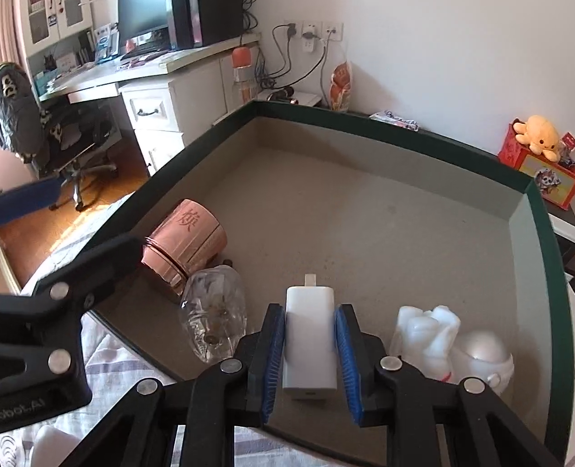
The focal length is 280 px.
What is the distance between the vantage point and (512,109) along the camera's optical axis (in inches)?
29.03

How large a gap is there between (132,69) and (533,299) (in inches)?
44.26

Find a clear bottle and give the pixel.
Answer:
(213, 313)

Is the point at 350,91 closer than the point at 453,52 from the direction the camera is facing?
No

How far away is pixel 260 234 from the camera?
20.8 centimetres

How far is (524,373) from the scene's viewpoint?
0.346ft

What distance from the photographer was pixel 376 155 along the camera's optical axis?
0.240 m

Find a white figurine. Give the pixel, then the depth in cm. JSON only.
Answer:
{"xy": [427, 332], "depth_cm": 10.2}

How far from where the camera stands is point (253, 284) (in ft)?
0.588

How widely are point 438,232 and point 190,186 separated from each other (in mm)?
204

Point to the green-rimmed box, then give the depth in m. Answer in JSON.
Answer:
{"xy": [539, 223], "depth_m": 0.149}

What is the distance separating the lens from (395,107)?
100.3 centimetres

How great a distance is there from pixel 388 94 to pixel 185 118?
2.572 ft

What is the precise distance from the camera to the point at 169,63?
0.692 meters

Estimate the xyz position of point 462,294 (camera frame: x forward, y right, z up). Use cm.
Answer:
(16.4, 12.1, -4.2)

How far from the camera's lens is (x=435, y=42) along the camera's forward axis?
73.8cm

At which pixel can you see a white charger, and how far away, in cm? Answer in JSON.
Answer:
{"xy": [308, 340], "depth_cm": 11.3}

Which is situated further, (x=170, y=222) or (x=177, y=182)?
(x=177, y=182)

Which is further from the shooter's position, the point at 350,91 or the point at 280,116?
the point at 350,91

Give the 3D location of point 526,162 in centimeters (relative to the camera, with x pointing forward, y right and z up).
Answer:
(67.6, 81.3, 25.7)

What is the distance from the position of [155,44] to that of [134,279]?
1.403 metres
